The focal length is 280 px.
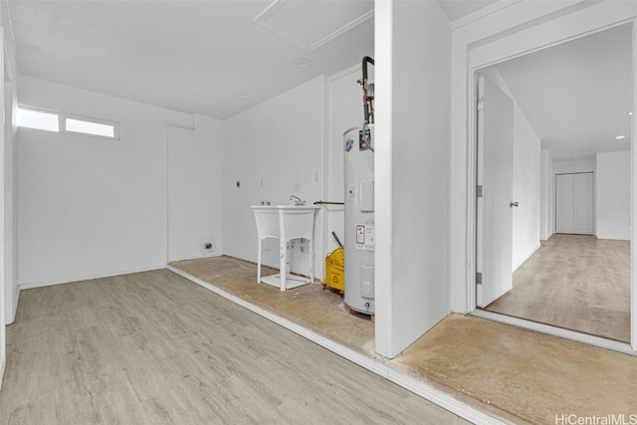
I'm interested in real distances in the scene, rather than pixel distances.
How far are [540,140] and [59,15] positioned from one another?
27.3 feet

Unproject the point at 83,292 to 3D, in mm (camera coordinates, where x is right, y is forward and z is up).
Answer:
(-2690, 3201, -910)

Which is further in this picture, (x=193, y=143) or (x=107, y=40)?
(x=193, y=143)

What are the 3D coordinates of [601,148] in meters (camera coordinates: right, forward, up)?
(7.38, 7.30, 1.66)

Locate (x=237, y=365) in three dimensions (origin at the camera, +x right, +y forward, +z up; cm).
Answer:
(-50, 174, -95)

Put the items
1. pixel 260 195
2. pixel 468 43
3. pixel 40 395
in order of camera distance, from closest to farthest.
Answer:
pixel 40 395 < pixel 468 43 < pixel 260 195

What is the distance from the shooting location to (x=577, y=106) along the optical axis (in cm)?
423

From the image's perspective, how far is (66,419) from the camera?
1306mm

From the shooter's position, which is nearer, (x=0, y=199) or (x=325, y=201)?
(x=0, y=199)

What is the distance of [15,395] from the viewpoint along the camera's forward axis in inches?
57.7

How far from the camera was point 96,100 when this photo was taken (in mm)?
3754

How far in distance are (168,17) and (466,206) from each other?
9.33 ft

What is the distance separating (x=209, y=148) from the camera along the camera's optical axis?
15.9ft

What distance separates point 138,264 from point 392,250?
398 cm

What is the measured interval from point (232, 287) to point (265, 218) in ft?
2.73

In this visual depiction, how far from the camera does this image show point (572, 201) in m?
9.25

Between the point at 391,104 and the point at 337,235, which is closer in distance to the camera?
the point at 391,104

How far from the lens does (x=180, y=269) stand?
13.0ft

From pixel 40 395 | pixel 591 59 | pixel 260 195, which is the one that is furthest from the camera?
pixel 260 195

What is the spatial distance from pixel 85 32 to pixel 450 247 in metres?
3.64

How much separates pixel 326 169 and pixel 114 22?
2311 mm

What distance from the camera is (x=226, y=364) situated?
175 cm

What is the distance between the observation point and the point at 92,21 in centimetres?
230
